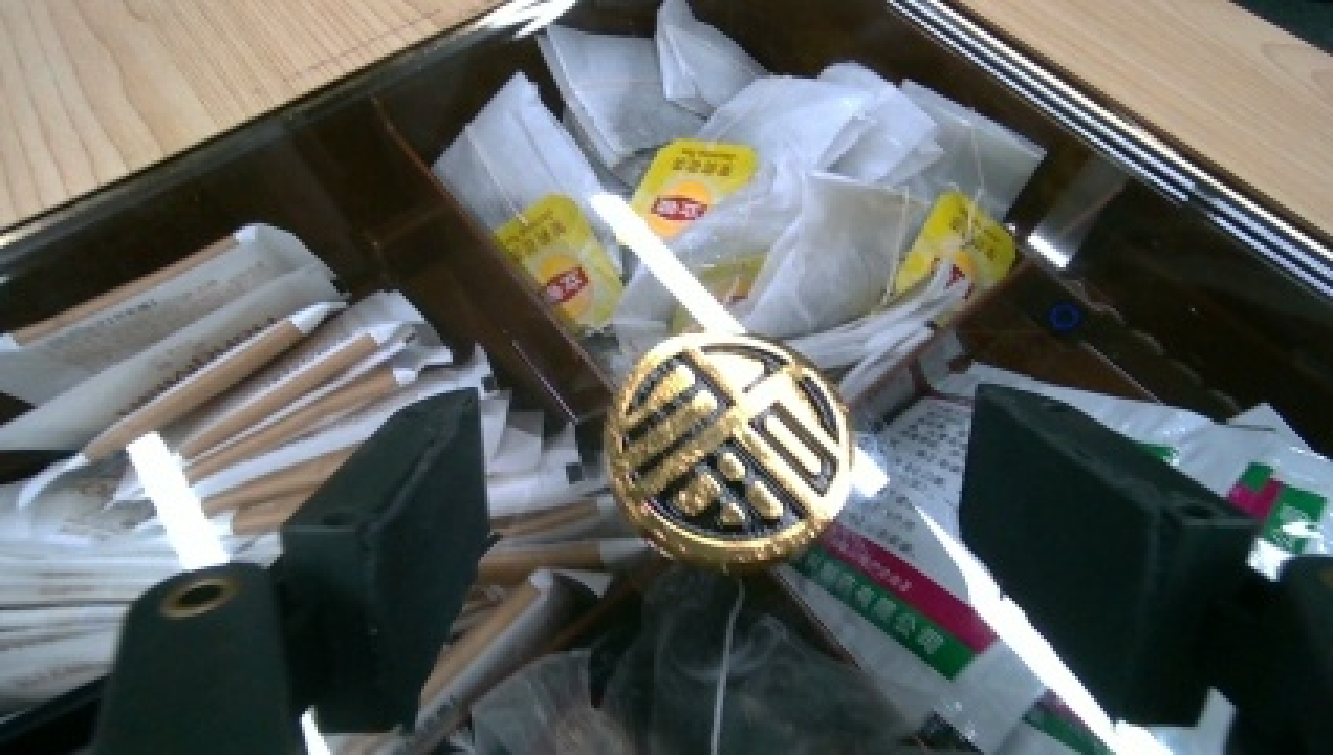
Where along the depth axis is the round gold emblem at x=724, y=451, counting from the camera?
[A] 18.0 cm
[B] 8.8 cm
B
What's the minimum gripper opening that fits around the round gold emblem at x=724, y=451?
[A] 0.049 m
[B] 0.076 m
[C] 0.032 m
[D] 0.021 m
C
